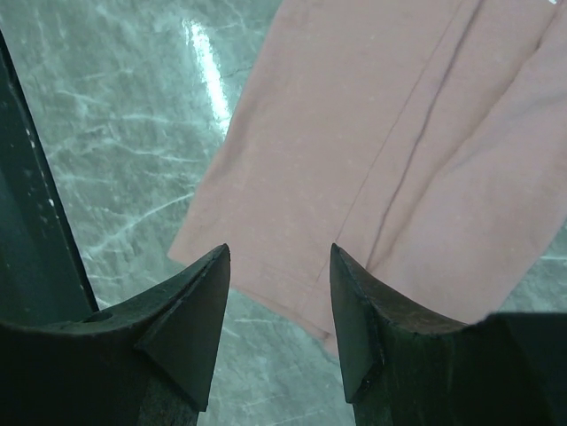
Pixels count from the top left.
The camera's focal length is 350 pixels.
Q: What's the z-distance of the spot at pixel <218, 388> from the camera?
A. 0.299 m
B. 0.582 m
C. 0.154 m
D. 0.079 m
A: A
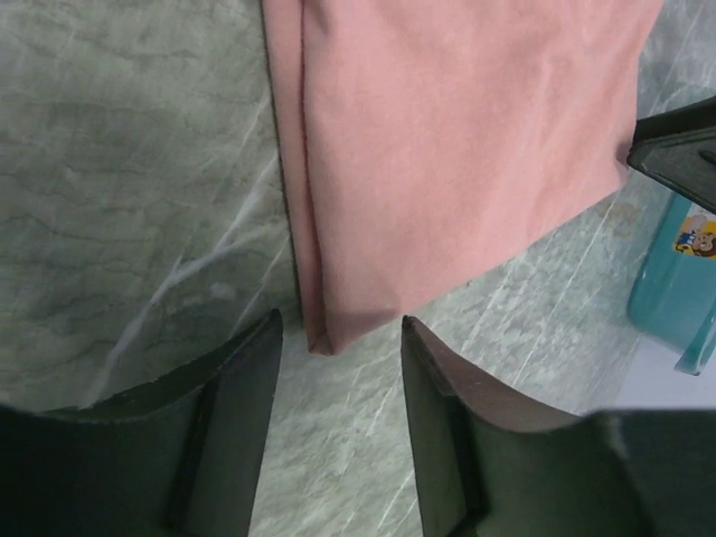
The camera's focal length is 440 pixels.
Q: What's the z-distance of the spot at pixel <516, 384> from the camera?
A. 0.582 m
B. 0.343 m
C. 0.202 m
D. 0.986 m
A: B
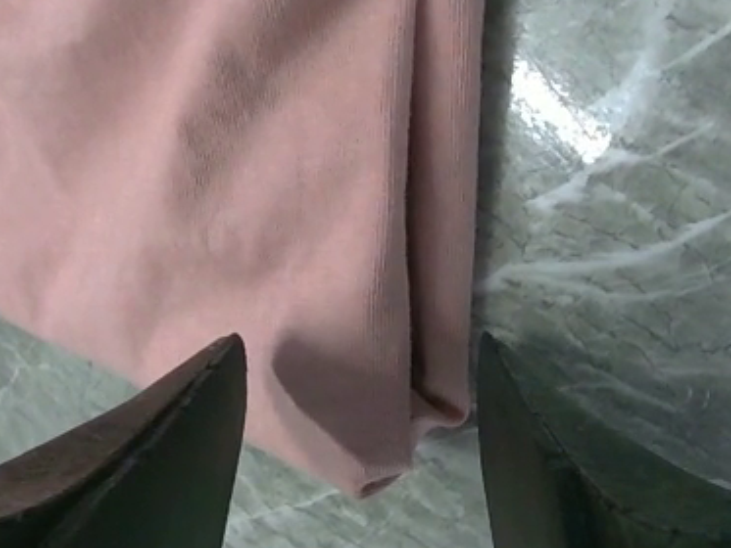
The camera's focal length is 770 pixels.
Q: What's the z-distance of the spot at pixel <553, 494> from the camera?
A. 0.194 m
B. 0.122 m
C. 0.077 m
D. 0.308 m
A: C
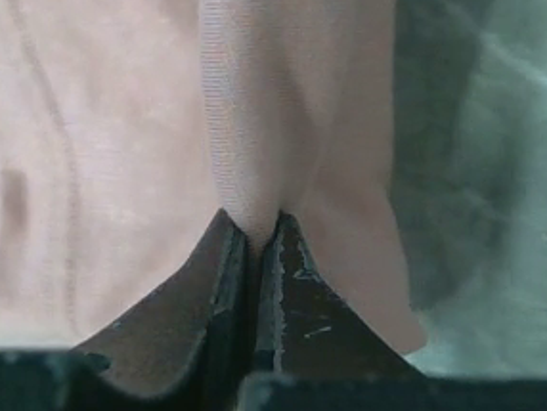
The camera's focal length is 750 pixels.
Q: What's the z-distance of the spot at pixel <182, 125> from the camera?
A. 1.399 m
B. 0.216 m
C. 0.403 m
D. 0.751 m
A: B
